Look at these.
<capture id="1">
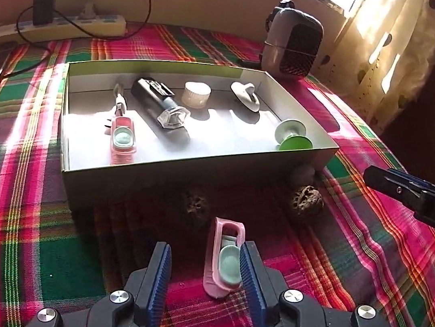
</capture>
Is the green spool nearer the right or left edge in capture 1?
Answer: Right
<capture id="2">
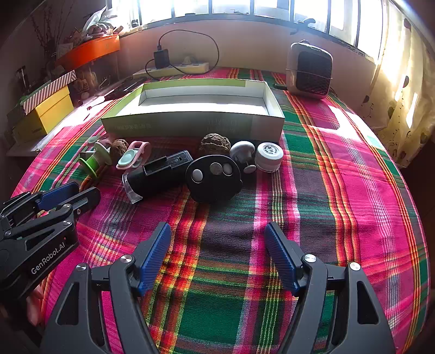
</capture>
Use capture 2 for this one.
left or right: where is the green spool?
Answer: Left
